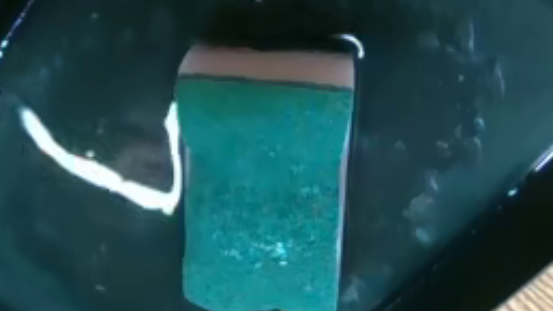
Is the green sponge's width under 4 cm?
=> No.
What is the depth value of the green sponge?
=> 21.2 cm from the camera.
